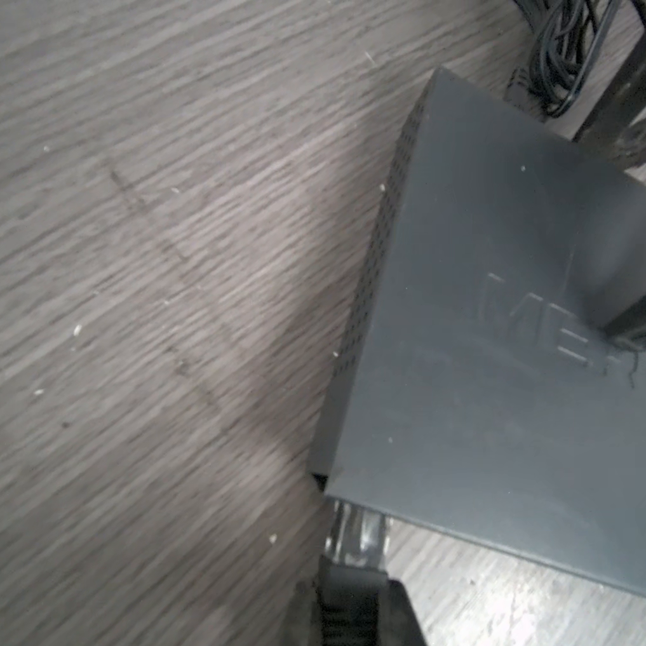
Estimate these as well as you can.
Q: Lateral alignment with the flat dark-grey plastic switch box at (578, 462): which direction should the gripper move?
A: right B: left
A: A
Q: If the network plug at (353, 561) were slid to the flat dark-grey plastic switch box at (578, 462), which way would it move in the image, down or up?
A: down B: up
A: B
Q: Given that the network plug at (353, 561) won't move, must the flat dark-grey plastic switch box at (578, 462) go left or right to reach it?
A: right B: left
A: B
